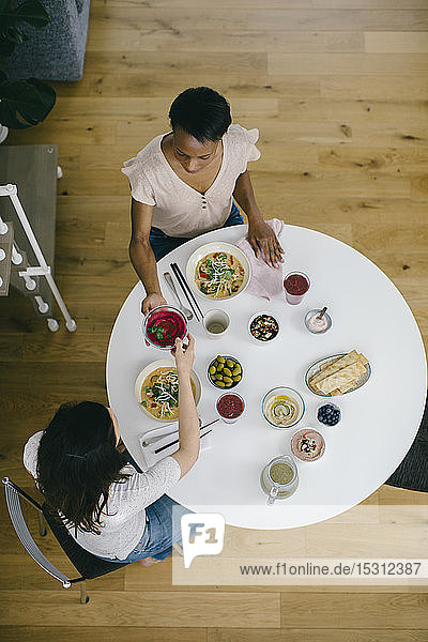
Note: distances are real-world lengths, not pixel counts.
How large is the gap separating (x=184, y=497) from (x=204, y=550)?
719mm

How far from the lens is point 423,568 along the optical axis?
235cm

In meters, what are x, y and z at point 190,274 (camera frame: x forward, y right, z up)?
(1.92, -0.08, 0.16)

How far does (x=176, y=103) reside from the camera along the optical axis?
1.68m

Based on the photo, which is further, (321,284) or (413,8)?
(413,8)

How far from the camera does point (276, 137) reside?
3.04 metres

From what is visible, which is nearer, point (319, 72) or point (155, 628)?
point (155, 628)

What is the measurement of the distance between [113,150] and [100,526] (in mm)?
2062

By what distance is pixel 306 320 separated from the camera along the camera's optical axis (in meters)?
1.87

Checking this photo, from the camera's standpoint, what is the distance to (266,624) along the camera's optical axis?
2.28 metres

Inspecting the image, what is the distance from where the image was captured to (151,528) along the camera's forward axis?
1890mm

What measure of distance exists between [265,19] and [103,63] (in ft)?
3.11

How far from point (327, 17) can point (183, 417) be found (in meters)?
2.67

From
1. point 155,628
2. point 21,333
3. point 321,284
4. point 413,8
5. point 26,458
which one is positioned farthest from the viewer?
point 413,8

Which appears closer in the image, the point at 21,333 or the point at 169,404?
the point at 169,404

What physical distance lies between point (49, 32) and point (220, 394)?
82.1 inches

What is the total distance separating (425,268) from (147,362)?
1.61 metres

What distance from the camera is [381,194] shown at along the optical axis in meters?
2.93

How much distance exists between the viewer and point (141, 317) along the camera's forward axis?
1.90 metres

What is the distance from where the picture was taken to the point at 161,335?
5.78 ft

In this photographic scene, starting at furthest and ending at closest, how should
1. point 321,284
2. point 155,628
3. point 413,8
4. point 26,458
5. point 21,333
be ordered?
point 413,8, point 21,333, point 155,628, point 321,284, point 26,458

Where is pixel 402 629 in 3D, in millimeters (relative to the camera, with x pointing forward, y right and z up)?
(2266, 744, -1217)

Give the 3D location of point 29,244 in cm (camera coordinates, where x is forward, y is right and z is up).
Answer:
(258, -83, 34)
